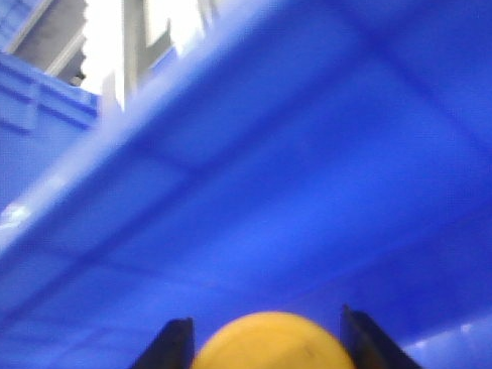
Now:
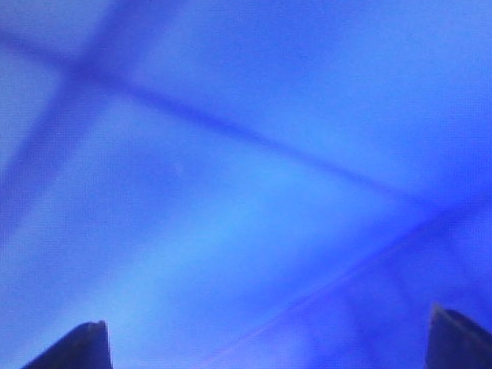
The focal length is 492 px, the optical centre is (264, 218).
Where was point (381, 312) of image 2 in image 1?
[462, 260]
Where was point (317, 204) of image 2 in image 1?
[443, 159]
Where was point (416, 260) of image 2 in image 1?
out of view
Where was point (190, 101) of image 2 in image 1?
[408, 67]
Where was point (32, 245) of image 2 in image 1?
[261, 158]
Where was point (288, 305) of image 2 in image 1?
[381, 253]
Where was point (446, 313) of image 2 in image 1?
on the gripper
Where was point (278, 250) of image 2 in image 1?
[400, 196]
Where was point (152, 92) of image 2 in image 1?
[392, 57]
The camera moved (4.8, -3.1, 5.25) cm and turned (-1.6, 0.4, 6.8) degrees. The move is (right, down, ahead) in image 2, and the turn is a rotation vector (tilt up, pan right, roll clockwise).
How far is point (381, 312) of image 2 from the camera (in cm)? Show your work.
Same point in image 1: (462, 260)
Lens distortion: small
Corrected for the turn = (462, 260) rotated by (1.6, -0.4, -6.8) degrees = (461, 223)
Disparity in y = 223 - 312 = -89 px
Pixels from centre = 223 - 218 = 5 px
Depth = (focal length * move down - pixels from centre * move ahead) / disparity = (492 * (-3.1) - 5 * 5.25) / (-89) = (-1525.2 - 26.25) / (-89) = -1551.45 / (-89) = 17.4 cm
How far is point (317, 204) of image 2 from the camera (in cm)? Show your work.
Same point in image 1: (443, 159)
Lens distortion: small
Corrected for the turn = (443, 159) rotated by (1.6, -0.4, -6.8) degrees = (431, 125)
Disparity in x = 431 - 317 = 114 px
Pixels from centre = 431 - 264 = 167 px
Depth = (focal length * move right - pixels from centre * move ahead) / disparity = (492 * 4.8 - 167 * 5.25) / 114 = (2361.6 - 876.75) / 114 = 1484.85 / 114 = 13.0 cm
